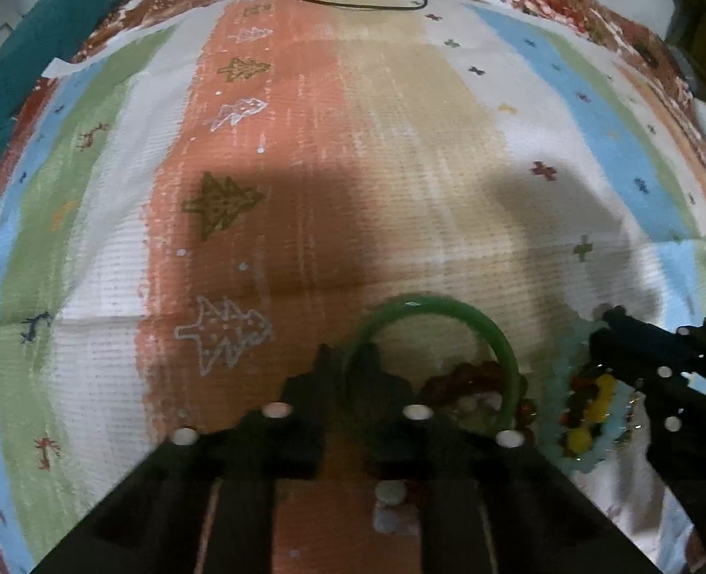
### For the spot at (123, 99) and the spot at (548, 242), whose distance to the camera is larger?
spot at (123, 99)

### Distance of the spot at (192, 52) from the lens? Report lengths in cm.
18.7

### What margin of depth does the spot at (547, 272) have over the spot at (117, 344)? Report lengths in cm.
2.3

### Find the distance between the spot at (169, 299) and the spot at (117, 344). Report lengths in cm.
3.7

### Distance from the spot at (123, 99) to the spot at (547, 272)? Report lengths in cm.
34.3

